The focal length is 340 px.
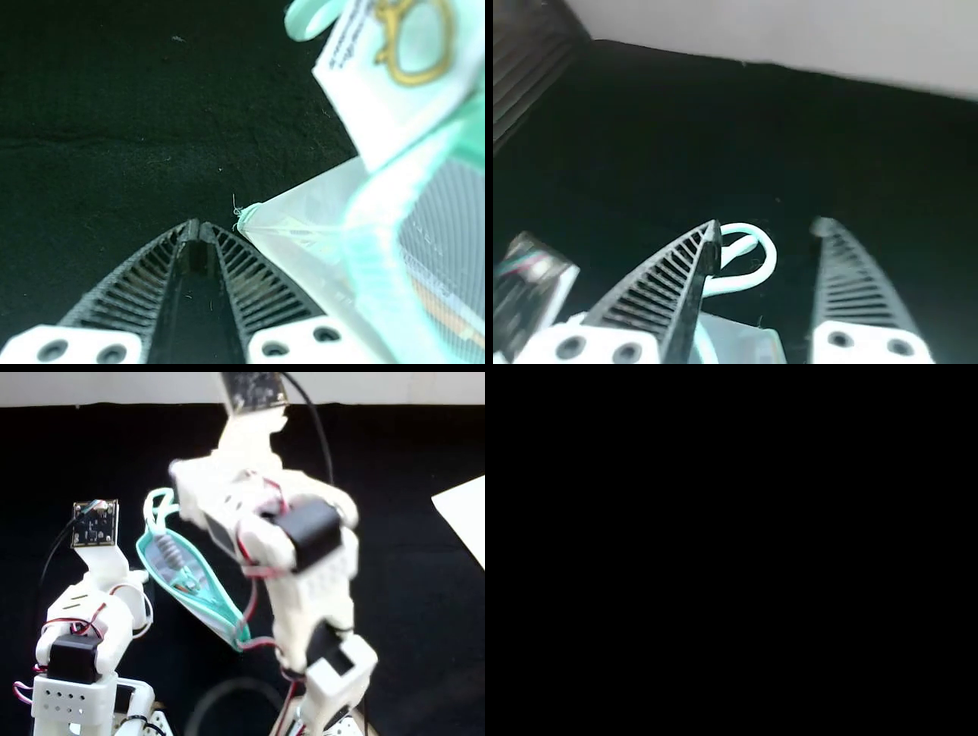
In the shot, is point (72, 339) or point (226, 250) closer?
point (72, 339)

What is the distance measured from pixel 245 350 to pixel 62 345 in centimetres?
3.7

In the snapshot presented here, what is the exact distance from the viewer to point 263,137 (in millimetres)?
265

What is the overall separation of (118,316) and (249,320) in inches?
1.23

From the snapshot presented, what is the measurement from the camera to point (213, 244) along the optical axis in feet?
0.382

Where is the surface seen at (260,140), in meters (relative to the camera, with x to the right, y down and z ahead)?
(0.021, -0.028, 0.264)

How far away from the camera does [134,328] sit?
79 millimetres

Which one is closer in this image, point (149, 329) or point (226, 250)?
point (149, 329)

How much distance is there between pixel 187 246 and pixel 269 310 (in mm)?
46

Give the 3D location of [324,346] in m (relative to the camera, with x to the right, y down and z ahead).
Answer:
(0.019, 0.035, 0.072)

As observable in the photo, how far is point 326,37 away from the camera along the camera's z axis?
11.01 inches

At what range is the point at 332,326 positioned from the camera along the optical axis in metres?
0.076

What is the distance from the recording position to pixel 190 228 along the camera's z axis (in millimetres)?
132

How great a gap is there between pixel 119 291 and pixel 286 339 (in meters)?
0.044

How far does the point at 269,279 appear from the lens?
9.4 centimetres

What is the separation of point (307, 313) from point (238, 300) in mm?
17

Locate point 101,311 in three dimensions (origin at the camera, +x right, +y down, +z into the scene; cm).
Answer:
(-3.2, 3.2, 8.3)

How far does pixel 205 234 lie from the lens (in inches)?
4.96

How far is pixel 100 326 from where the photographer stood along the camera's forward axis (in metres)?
0.080

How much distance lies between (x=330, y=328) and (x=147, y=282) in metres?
0.048
